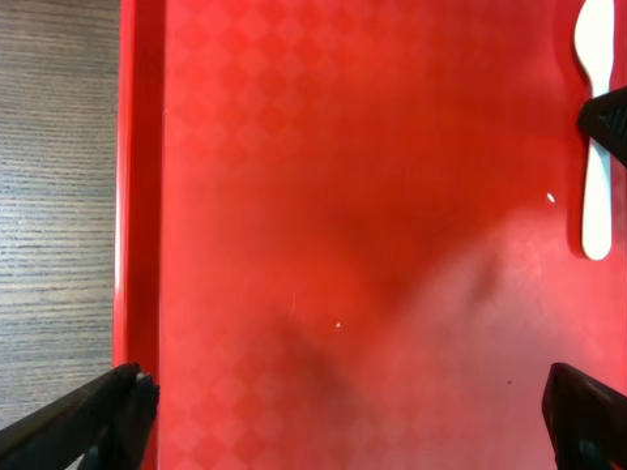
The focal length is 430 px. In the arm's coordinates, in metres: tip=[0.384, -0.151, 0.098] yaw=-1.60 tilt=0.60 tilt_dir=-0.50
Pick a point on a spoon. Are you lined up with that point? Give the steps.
Spoon: at (597, 196)
Going straight down, the gripper lands at: (279, 325)
Error right in the picture: about 0.183 m
Error up in the picture: about 0.069 m
Picture right, in the arm's axes = (cos(yaw), sin(yaw)) = (cos(-1.60), sin(-1.60)) = (-0.029, -1.000)
Picture up, in the arm's axes = (-sin(yaw), cos(yaw)) = (1.000, -0.029)
Move = error right * picture right + error up * picture up = 0.183 * (-0.029, -1.000) + 0.069 * (1.000, -0.029) = (0.064, -0.185) m
Target = tip + move = (0.384, -0.151) + (0.064, -0.185) = (0.448, -0.336) m
Distance to move = sqrt(0.064^2 + (-0.185)^2) = 0.196 m
Lined up (within 0.02 m)? 0.196 >= 0.02, so no
